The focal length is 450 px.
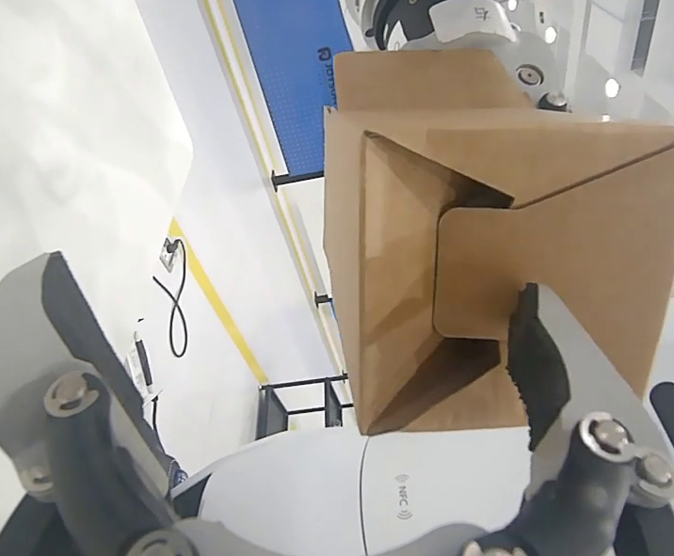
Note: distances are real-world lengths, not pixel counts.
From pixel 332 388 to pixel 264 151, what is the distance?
6.153 feet

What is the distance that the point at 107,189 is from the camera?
1.407 feet

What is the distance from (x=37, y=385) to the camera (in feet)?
0.268

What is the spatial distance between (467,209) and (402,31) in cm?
12.7

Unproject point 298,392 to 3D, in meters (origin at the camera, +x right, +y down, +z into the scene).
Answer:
(-0.231, 0.694, 2.744)

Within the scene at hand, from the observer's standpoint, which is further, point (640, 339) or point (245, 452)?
point (245, 452)

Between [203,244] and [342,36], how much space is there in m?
1.718

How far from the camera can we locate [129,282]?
0.448 metres

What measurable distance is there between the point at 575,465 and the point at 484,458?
1.171 ft

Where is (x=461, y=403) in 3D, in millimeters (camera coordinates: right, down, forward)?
(35, 35, 127)

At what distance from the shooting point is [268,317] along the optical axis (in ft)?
9.564

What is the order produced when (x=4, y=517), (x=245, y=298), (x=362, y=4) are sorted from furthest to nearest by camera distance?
(x=245, y=298) > (x=4, y=517) > (x=362, y=4)

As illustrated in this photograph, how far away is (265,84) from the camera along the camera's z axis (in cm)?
309.9

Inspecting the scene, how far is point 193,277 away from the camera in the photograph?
6.348 feet

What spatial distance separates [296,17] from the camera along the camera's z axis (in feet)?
9.122

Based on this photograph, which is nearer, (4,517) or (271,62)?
(4,517)

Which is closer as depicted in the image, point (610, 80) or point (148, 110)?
point (148, 110)

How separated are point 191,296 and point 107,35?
1517mm

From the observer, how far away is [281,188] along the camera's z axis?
12.292 feet

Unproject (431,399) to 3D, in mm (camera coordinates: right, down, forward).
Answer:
(26, 34, 126)

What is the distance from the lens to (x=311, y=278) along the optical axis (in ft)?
13.120

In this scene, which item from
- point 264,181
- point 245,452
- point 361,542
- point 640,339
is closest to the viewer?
point 640,339

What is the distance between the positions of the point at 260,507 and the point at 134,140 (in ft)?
1.351
